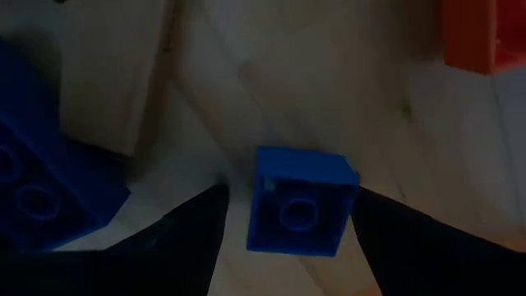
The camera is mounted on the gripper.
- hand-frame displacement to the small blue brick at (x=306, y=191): 0 cm to the right, 1 cm up, 2 cm back
